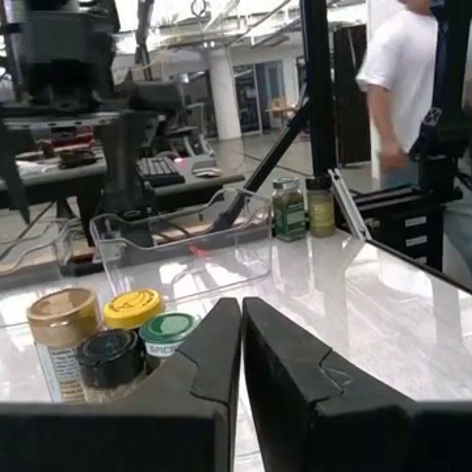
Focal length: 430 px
grip width for the black lid at x=112, y=365 ... 0.040m.
distance between the green lid at x=169, y=327 and the black lid at x=112, y=365 ... 0.048m.
the black lid at x=112, y=365/the yellow lid at x=135, y=307 farther from lens ... The yellow lid.
